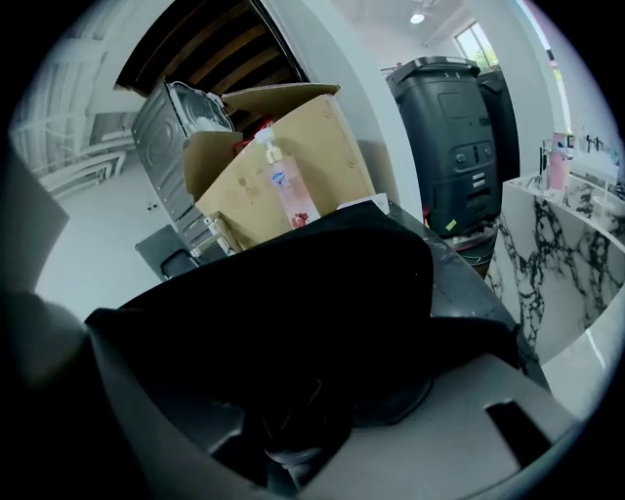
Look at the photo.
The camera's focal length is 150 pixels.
* **the spot at pixel (310,122) depth from viewpoint (meters):** 0.263
* **distance camera to the pump bottle at (283,185) (meters):** 0.287
* **camera range to the spot at pixel (342,145) (meters):** 0.294
* **viewer distance to the spot at pixel (258,231) (meters):** 0.458
* **the spot at pixel (294,208) depth (from camera) (meters):** 0.310
